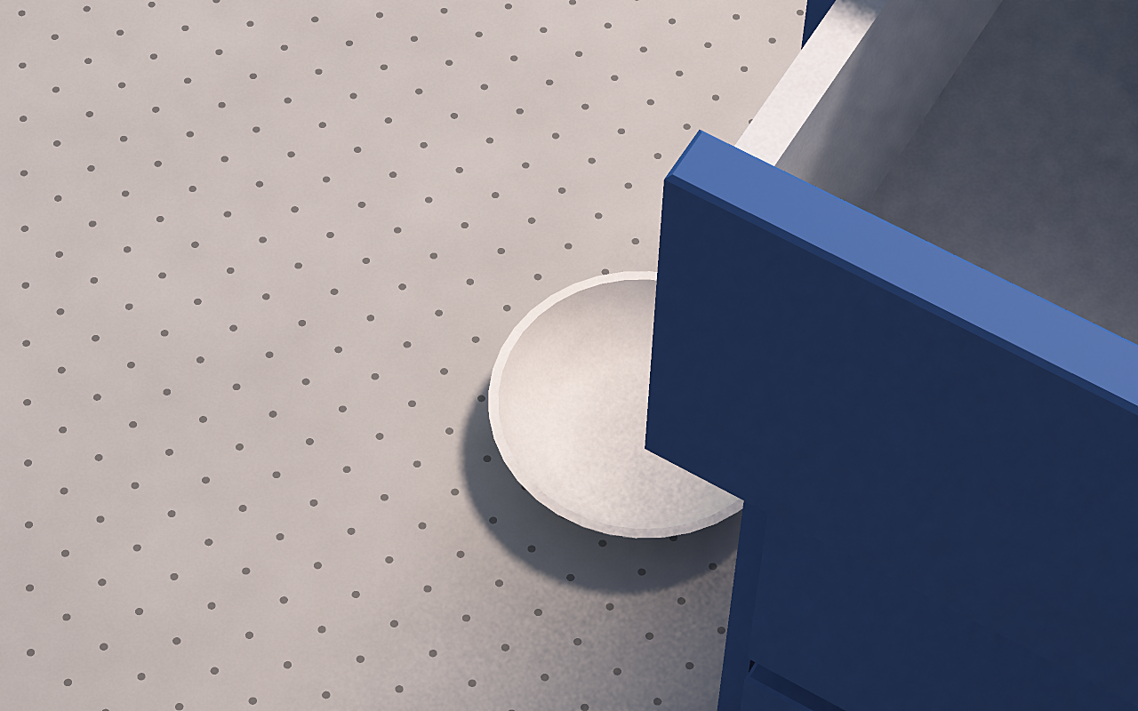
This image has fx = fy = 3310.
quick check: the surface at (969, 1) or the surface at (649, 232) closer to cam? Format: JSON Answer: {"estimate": "surface at (969, 1)"}
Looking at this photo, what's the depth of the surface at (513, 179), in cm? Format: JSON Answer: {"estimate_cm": 105.2}
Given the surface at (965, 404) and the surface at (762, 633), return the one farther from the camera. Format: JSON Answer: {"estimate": "surface at (762, 633)"}
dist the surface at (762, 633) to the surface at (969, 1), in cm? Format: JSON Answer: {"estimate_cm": 21.9}
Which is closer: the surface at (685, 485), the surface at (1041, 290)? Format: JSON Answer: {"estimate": "surface at (1041, 290)"}
